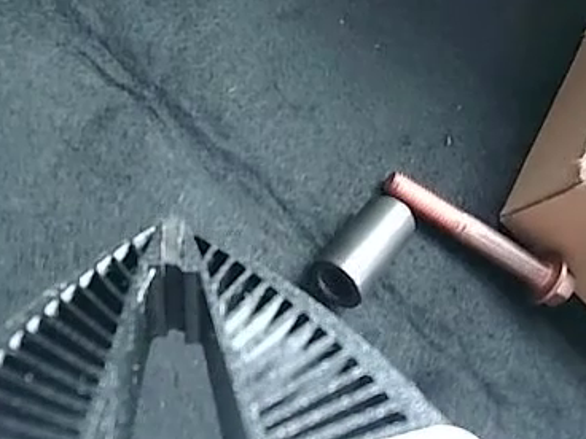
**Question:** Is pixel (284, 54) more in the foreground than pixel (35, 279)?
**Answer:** no

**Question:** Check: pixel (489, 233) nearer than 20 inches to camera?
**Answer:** yes

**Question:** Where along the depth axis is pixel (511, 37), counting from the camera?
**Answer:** Looking through the camera, pixel (511, 37) is about 12.1 inches away.

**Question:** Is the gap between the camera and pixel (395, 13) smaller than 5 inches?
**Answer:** no

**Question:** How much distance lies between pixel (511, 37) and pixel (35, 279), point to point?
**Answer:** The real-world distance between pixel (511, 37) and pixel (35, 279) is approximately 8.9 inches.

